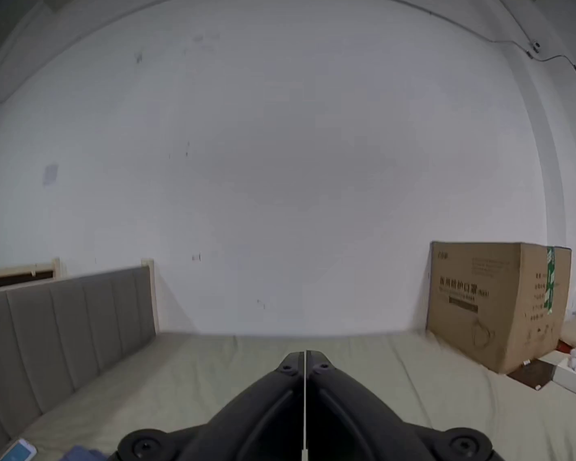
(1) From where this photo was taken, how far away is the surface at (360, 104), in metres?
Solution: 1.126
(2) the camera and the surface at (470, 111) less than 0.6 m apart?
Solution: no
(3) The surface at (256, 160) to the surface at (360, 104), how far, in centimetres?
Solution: 64.8
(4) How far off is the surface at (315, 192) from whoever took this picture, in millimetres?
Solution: 1114
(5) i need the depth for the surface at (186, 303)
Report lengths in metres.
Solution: 1.102
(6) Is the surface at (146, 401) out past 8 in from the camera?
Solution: yes
